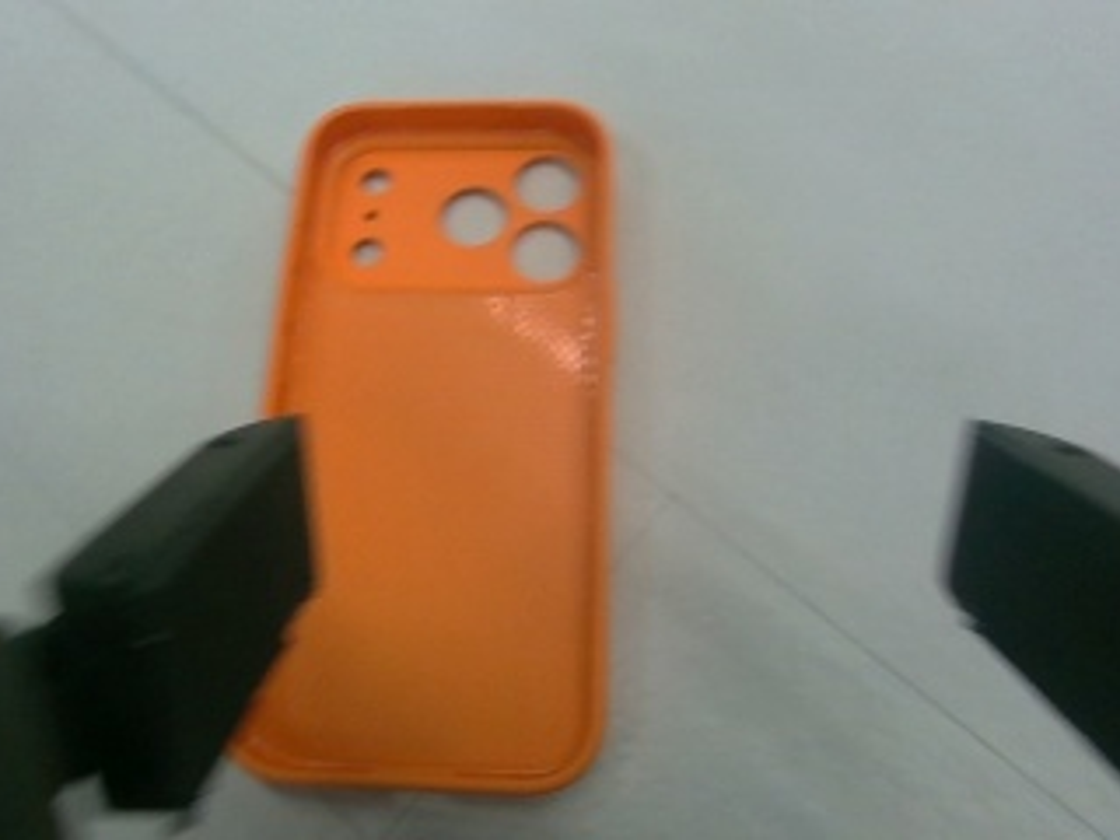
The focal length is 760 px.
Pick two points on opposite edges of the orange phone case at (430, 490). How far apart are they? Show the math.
Actual size ≈ 15.9 cm
Edge pixels: (417, 784), (449, 106)
Size in the image = √((449 - 417)² + (784 - 106)²) = 679 px
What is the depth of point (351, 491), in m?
0.169
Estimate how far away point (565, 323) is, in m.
0.180
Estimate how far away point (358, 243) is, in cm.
18.8
